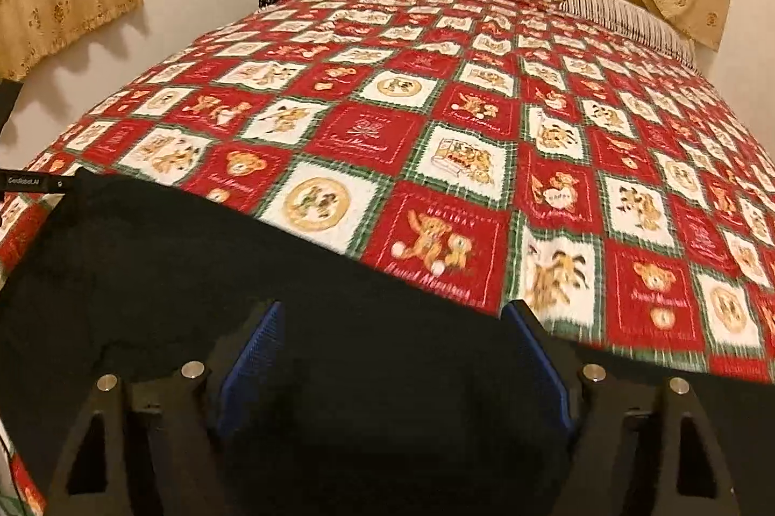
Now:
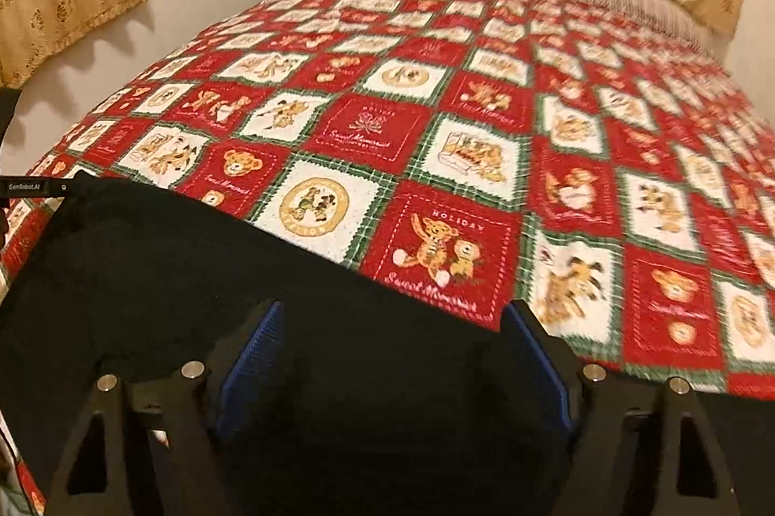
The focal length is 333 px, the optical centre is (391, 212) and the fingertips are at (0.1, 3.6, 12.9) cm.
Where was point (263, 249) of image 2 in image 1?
[265, 246]
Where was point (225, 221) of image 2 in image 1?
[228, 218]
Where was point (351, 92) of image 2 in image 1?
[348, 100]
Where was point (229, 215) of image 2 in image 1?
[234, 210]
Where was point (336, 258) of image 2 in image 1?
[339, 249]
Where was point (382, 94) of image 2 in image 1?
[378, 102]
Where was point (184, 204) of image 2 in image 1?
[188, 201]
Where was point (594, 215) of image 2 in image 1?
[576, 213]
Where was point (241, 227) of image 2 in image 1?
[245, 223]
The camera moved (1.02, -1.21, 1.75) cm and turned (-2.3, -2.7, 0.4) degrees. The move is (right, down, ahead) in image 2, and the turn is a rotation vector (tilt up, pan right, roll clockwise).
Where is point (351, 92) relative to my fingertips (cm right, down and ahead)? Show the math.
Match in image 1: (348, 100)
Lens distortion: small
Without the rotation = (348, 100) rotated by (2.3, 2.7, -0.4) degrees = (363, 86)
Shift in x = 363 - 351 = 12 px
Pixels from centre = 363 - 391 = -28 px
Depth = (focal length * move right - pixels from centre * move ahead) / shift = (333 * 1.02 - (-28) * 1.75) / 12 = (339.66 - (-49)) / 12 = 388.66 / 12 = 32.4 cm
Right of the camera ≈ -4.1 cm
Down from the camera ≈ -12.3 cm
Offset = (right, down, depth) - fingertips = (-4.1, -12.3, 32.4) - (0.1, 3.6, 12.9) = (-4.2, -15.9, 19.5) cm
Between the fingers? no
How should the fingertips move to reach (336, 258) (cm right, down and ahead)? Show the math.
Match in image 1: (339, 249)
Lens distortion: small
Without the rotation = (339, 249) rotated by (2.3, 2.7, -0.4) degrees = (355, 236)
Shift in y = 236 - 258 = -22 px
Pixels from centre = 236 - 212 = 24 px
Depth = (focal length * move down - pixels from centre * move ahead) / shift = (333 * (-1.21) - 24 * 1.75) / (-22) = (-402.93 - 42) / (-22) = -444.93 / (-22) = 20.2 cm
Right of the camera = (x - centre x) * depth / focal length = (336 - 391) * 20.2 / 333 = -3.3 cm
Down from the camera = (y - centre y) * depth / focal length = (258 - 212) * 20.2 / 333 = 2.8 cm
Offset = (right, down, depth) - fingertips = (-3.3, 2.8, 20.2) - (0.1, 3.6, 12.9) = (-3.4, -0.8, 7.3) cm
Between the fingers? no
